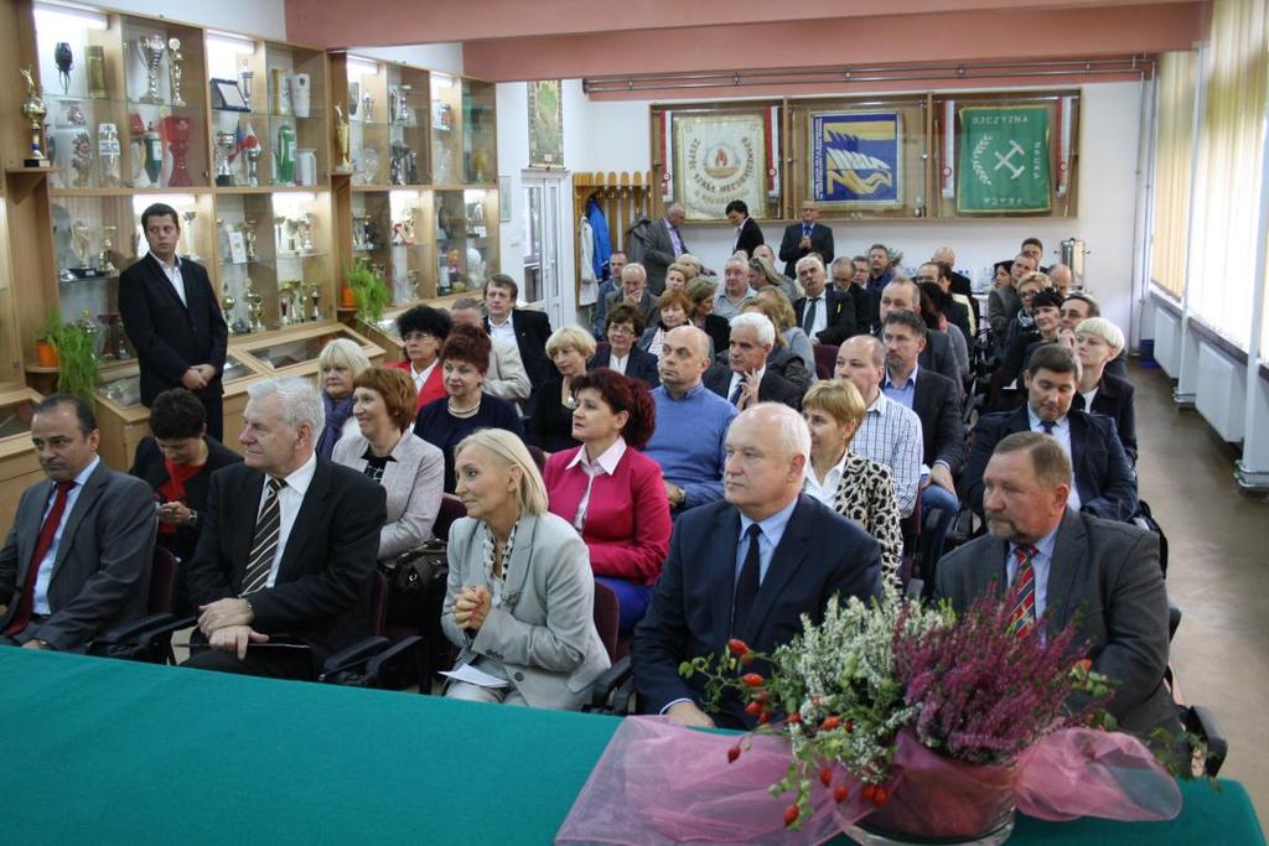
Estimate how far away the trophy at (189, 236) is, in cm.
834.4
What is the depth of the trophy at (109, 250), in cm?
759.0
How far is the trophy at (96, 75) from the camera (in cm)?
745.3
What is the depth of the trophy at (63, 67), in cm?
714.5
